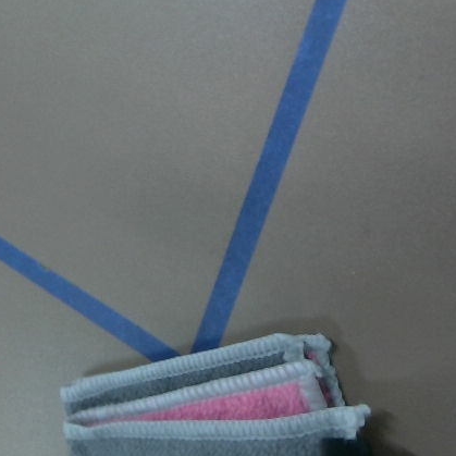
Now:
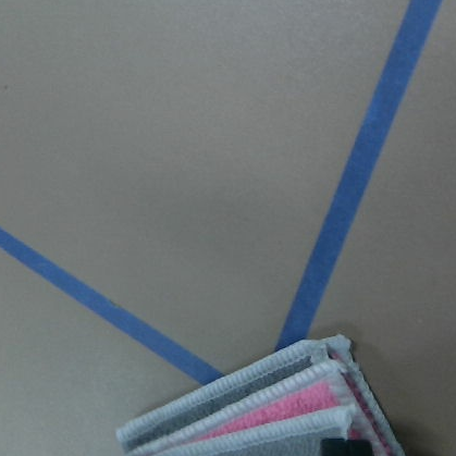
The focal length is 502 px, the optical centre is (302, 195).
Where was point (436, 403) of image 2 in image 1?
[370, 361]
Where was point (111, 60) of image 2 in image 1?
[40, 6]
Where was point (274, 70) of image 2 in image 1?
[204, 9]
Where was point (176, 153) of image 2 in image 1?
[106, 104]
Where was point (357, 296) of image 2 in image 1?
[289, 249]
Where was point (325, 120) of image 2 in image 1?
[256, 60]
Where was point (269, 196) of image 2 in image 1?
[199, 145]
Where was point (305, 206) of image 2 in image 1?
[236, 154]
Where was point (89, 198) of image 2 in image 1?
[19, 155]
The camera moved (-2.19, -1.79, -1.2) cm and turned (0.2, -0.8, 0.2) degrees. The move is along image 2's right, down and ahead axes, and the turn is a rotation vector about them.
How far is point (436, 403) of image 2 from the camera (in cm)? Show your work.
Same point in image 1: (370, 361)
Lens distortion: small
Corrected for the turn = (370, 361) rotated by (-0.2, 0.8, -0.2) degrees = (378, 363)
Parallax in x = 378 - 436 = -58 px
Pixels from centre = 378 - 302 = 76 px
Depth = (focal length × move right - pixels from centre × move ahead) / parallax = (502 × (-2.19) - 76 × (-1.2)) / (-58) = (-1099.38 - (-91.2)) / (-58) = -1008.18 / (-58) = 17.4 cm
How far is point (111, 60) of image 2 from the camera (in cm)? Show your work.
Same point in image 1: (40, 6)
Lens distortion: small
Corrected for the turn = (40, 6) rotated by (-0.2, 0.8, -0.2) degrees = (49, 10)
Parallax in x = 49 - 111 = -62 px
Pixels from centre = 49 - 302 = -253 px
Depth = (focal length × move right - pixels from centre × move ahead) / parallax = (502 × (-2.19) - (-253) × (-1.2)) / (-62) = (-1099.38 - 303.6) / (-62) = -1402.98 / (-62) = 22.6 cm
